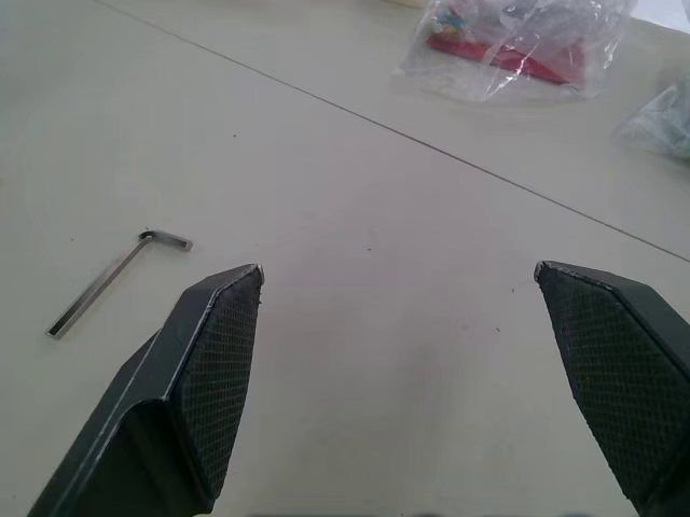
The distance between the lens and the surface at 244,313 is 87 millimetres.
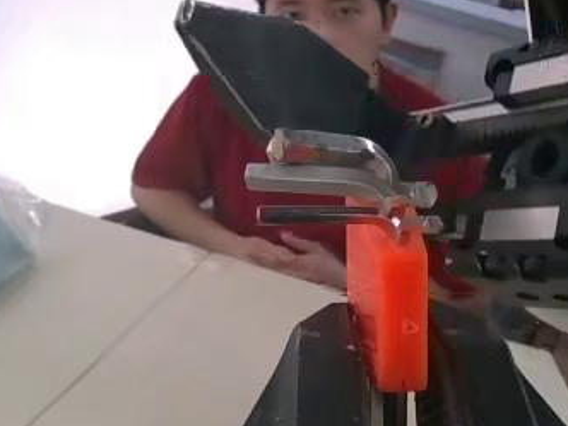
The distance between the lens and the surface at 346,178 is 82 millimetres.
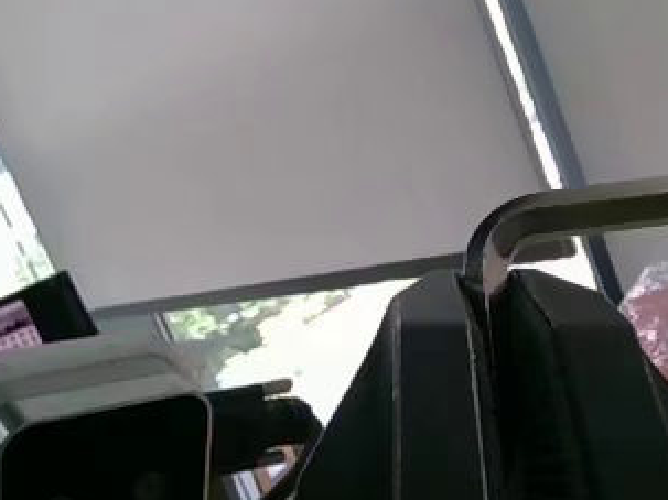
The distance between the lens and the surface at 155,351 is 175 millimetres.
